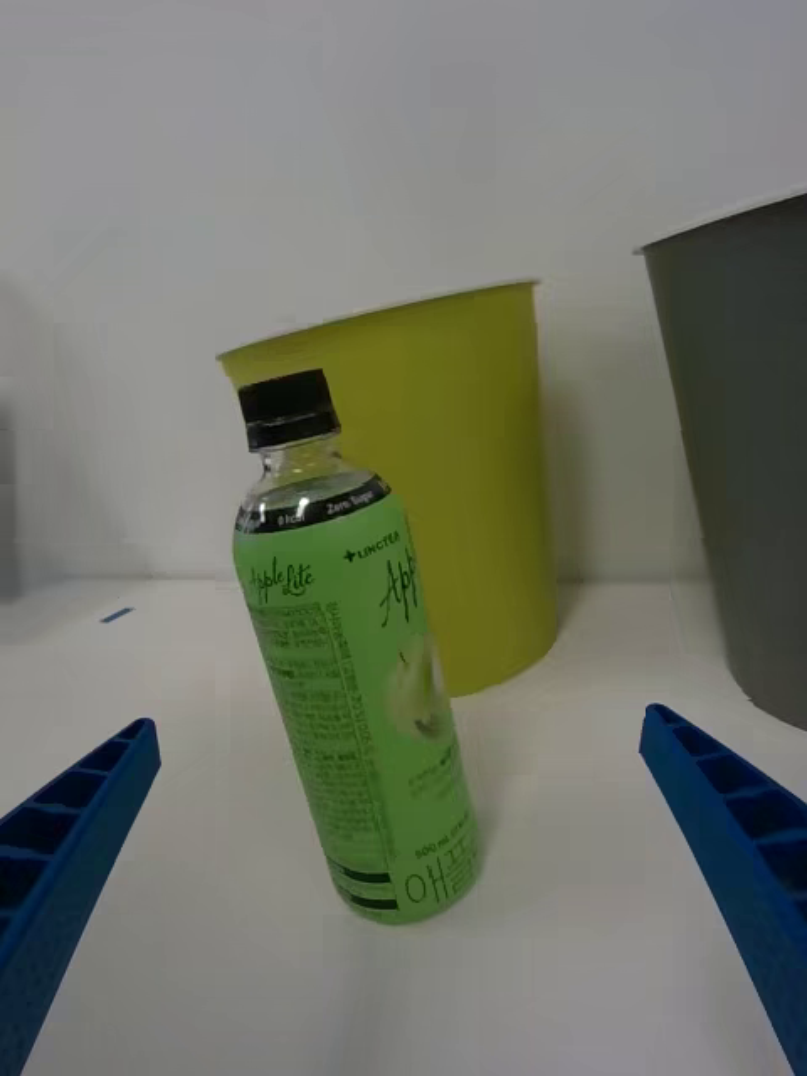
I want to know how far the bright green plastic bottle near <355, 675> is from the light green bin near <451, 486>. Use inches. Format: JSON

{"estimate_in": 6.4}

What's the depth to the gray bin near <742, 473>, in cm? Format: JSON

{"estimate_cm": 28.0}

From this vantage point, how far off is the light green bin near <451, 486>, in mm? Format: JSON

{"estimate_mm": 359}

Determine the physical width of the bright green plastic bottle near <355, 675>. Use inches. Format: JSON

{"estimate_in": 2.3}

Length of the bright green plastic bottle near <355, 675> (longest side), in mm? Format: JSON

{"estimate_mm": 207}

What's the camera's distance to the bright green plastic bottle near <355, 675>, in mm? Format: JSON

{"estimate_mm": 219}

